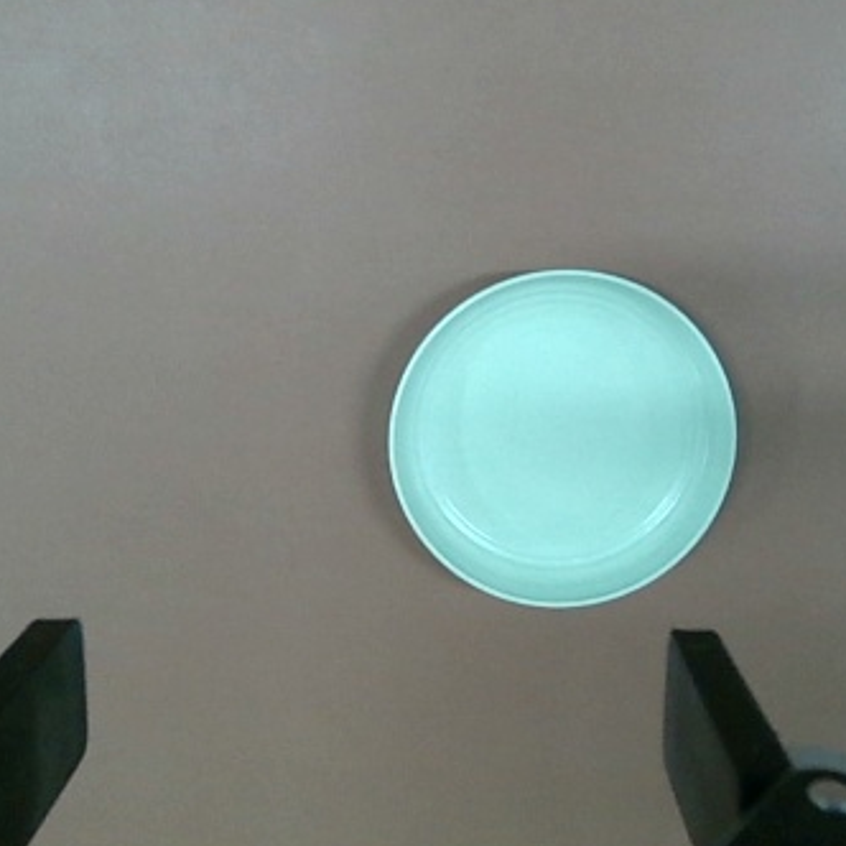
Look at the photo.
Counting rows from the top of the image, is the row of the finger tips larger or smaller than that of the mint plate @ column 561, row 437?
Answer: larger
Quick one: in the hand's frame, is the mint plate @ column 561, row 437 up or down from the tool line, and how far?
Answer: down 2.1 inches
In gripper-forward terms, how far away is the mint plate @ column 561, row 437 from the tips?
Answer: about 16.5 inches
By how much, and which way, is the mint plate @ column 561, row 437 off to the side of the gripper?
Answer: right 3.2 inches
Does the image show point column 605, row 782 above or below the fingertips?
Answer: below
